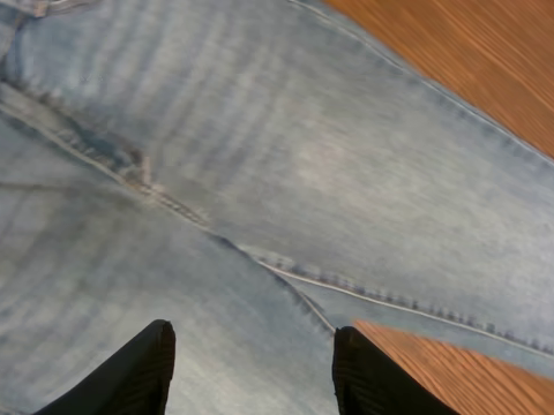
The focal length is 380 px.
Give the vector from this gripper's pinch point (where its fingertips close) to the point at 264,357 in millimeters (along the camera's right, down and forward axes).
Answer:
(-4, 94, 222)

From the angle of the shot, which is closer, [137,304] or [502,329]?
[137,304]

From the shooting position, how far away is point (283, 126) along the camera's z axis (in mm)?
322

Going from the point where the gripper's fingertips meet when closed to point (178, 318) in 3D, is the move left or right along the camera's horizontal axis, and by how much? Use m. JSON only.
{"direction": "left", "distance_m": 0.076}

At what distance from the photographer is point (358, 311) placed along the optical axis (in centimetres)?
33.0

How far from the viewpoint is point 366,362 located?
0.241ft

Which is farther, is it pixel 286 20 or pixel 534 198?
pixel 534 198

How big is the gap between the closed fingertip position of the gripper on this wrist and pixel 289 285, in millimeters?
229

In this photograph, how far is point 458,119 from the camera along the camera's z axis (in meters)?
0.35

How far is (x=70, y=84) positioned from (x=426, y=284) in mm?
348

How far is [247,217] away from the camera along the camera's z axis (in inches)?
12.46

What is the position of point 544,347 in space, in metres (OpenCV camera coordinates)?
(0.247, 0.130, 0.358)

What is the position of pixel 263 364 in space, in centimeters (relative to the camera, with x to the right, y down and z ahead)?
(-1.2, 13.4, 31.7)

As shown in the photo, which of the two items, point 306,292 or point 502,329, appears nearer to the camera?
point 306,292

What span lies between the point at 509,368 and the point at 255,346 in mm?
236

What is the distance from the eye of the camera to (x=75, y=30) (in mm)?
296

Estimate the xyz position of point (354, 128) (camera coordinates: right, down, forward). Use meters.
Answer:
(0.067, -0.069, 0.332)

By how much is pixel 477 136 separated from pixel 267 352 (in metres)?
0.27

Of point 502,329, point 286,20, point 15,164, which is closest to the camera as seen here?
point 15,164

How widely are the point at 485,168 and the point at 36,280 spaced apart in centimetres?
39.9

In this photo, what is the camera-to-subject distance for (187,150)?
30.9 cm

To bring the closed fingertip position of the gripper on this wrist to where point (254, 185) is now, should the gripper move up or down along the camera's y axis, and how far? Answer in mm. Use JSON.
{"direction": "up", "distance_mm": 53}

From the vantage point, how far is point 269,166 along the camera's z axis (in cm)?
32.0

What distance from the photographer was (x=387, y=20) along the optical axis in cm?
33.9

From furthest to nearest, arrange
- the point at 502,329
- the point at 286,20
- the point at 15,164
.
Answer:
the point at 502,329 > the point at 286,20 > the point at 15,164

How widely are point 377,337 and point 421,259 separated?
0.258 feet

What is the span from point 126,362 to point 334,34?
0.33 meters
